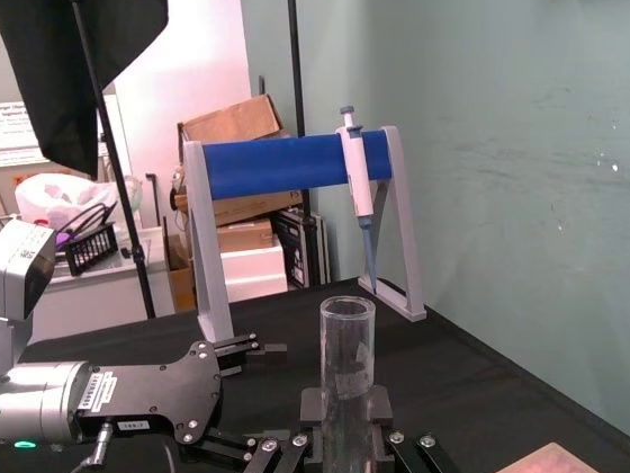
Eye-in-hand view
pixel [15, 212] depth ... 152.7 cm
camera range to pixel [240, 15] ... 250.1 cm
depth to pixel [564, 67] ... 70.5 cm
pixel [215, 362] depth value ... 34.3 cm
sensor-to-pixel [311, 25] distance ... 161.0 cm
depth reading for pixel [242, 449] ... 29.1 cm
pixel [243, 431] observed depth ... 44.7 cm
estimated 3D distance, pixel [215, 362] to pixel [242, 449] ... 7.4 cm
